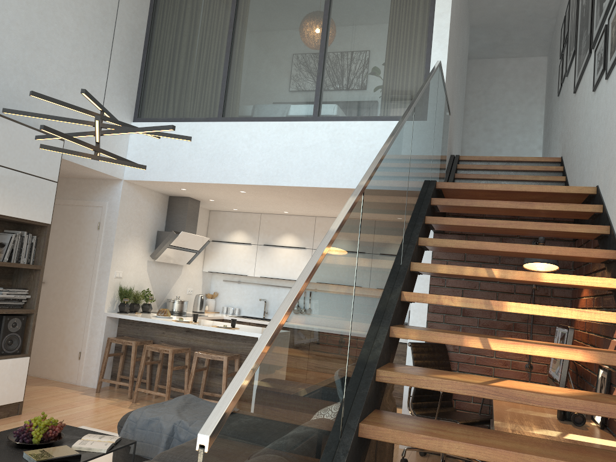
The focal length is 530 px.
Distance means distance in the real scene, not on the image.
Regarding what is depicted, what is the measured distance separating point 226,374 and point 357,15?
3.97m

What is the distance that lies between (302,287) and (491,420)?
2.22m

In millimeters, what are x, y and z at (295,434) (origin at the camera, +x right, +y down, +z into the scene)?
(-35, 557, 1464)

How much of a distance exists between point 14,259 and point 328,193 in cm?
307

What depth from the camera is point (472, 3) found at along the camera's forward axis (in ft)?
24.8

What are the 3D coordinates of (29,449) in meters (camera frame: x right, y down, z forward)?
(-1.50, 1.18, 2.88)

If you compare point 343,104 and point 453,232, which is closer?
point 453,232

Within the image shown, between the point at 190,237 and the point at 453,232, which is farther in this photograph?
the point at 190,237

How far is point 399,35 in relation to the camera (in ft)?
18.0

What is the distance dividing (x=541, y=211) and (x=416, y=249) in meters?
1.03

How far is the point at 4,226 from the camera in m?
4.78

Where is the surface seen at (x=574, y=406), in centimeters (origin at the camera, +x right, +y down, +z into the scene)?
(101, 67, 202)

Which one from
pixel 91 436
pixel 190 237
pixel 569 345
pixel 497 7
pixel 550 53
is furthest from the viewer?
pixel 550 53

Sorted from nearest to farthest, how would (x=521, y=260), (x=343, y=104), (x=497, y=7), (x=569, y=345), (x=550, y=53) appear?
(x=569, y=345) → (x=521, y=260) → (x=343, y=104) → (x=497, y=7) → (x=550, y=53)

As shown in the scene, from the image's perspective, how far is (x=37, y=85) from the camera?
5035mm

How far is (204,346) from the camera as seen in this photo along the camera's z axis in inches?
232

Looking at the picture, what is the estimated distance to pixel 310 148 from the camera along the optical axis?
5567 mm

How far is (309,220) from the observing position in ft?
25.2

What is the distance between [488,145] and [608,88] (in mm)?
5538

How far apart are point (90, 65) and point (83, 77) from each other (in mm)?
186

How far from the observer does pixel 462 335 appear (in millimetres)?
2424

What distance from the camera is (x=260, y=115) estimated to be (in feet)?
19.2

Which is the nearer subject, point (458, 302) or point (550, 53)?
point (458, 302)
